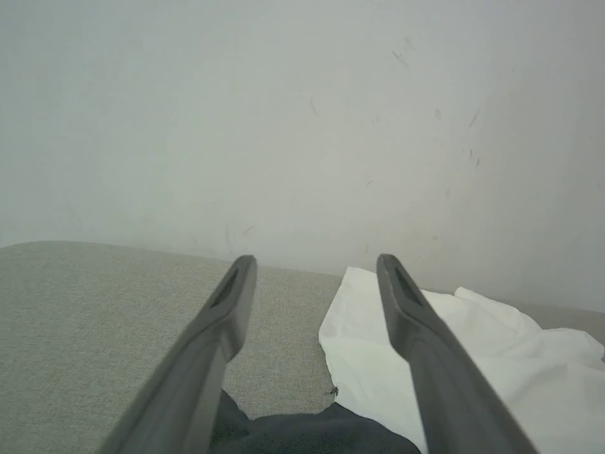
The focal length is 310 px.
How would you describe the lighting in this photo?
The lighting is soft and a bit dim, with a slight greenish tint.
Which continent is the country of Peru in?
South America
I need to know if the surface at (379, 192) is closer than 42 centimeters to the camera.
Nope.
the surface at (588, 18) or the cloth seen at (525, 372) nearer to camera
It's the cloth seen at (525, 372).
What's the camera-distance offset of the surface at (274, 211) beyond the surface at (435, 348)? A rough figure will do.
Just about 49 centimeters.
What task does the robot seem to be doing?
Probably picking up or sorting fabric items
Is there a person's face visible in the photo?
No
